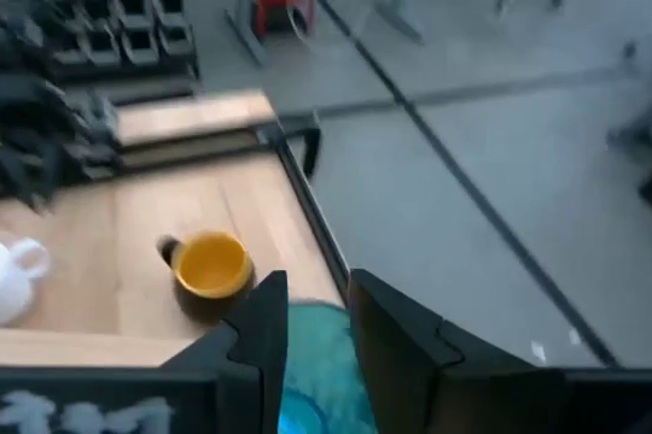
tool tip to the dark mug along axis:
34.2 cm
sideways offset of the dark mug from fingertips:
9.9 cm left
